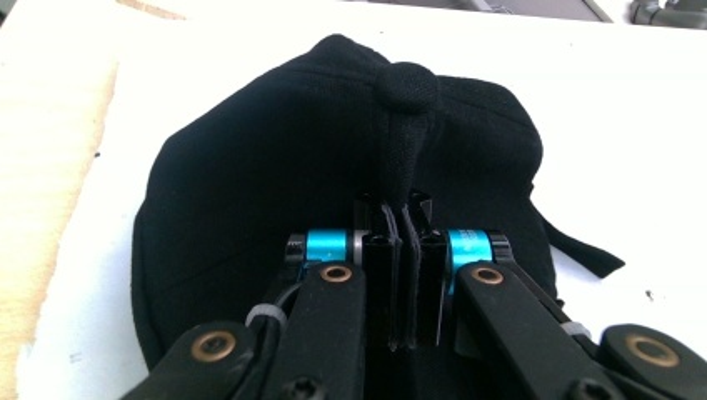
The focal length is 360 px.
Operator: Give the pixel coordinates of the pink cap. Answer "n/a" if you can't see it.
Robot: n/a
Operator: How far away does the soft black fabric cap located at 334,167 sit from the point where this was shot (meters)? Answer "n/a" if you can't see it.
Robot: As far as I can tell, the soft black fabric cap located at 334,167 is 0.115 metres from the camera.
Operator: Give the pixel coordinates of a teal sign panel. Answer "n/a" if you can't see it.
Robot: n/a
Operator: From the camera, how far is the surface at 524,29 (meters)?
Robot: From where the picture was taken, the surface at 524,29 is about 0.373 metres away.
